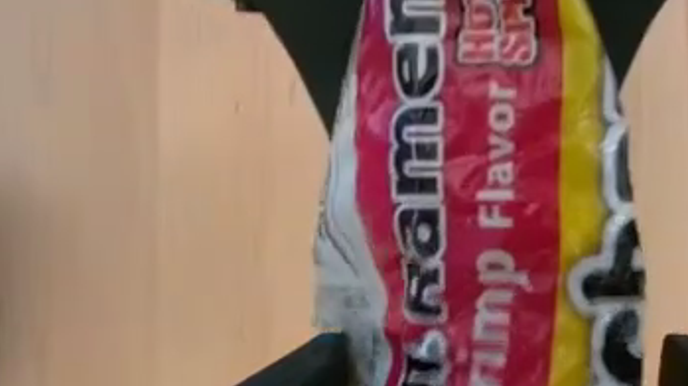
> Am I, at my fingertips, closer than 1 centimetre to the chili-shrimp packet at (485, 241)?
No
